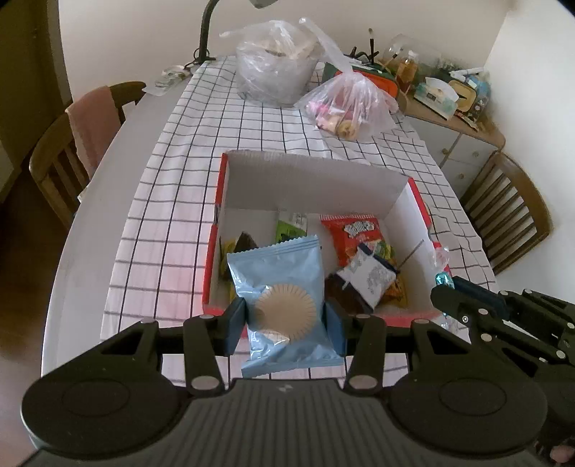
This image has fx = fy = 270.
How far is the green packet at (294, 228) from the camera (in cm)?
41.0
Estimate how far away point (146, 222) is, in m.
0.372
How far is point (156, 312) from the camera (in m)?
0.301
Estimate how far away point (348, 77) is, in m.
0.501
